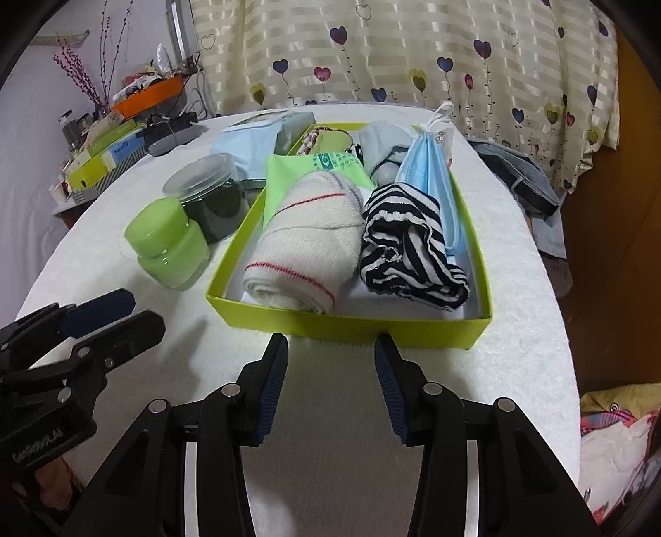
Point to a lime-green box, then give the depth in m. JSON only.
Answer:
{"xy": [289, 320], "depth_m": 0.128}

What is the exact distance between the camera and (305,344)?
142 millimetres

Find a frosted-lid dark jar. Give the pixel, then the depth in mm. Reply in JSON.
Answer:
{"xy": [207, 195], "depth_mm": 176}

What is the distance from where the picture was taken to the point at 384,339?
111mm

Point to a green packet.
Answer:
(330, 165)

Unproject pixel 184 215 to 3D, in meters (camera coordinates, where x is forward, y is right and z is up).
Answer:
(0.160, -0.105, 0.045)

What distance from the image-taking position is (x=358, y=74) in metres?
0.556

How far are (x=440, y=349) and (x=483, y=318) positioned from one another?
0.107 ft

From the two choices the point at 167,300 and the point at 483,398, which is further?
the point at 167,300

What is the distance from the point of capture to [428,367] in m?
0.124

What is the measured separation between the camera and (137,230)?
14.3 cm

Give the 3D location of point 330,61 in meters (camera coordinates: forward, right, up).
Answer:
(0.543, 0.004, 0.628)

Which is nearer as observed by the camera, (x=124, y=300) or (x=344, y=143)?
(x=124, y=300)

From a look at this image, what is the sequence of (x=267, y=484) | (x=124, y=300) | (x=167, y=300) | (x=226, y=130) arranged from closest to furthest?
(x=267, y=484) < (x=124, y=300) < (x=167, y=300) < (x=226, y=130)

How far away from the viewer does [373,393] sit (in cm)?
12.0

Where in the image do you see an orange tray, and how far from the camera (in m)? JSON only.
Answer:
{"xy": [148, 93], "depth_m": 0.514}

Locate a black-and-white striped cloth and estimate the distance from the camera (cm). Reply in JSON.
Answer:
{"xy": [409, 243], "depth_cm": 11.8}

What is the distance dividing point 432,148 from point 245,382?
171mm

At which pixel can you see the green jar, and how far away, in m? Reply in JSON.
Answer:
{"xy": [170, 243], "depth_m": 0.151}

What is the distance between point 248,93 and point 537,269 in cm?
81.4

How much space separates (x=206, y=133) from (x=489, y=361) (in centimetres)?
65.3

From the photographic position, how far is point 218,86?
0.532 metres

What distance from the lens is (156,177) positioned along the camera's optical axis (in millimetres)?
362
